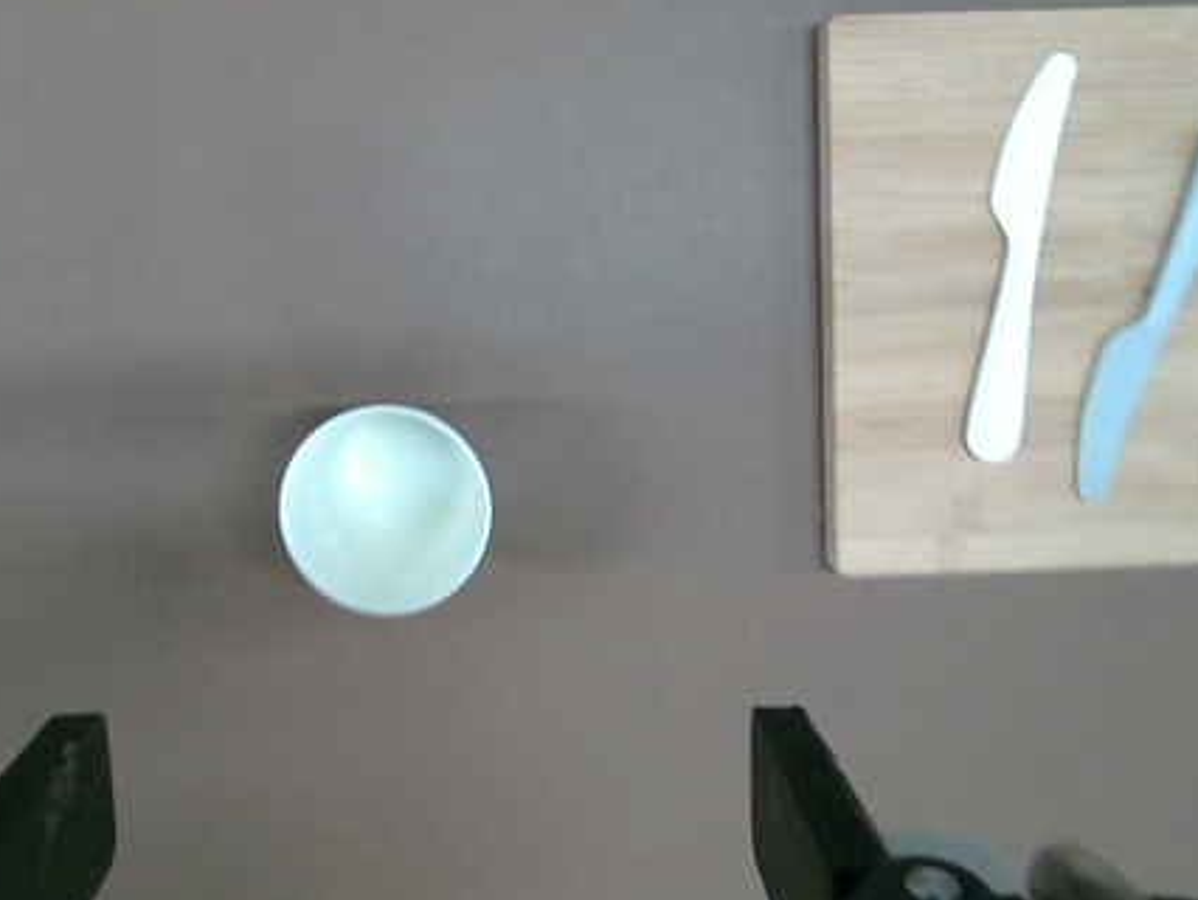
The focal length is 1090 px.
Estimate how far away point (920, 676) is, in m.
0.48
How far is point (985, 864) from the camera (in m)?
0.48
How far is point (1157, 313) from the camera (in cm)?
46.1
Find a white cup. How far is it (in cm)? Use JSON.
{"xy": [386, 510], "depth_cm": 43.7}
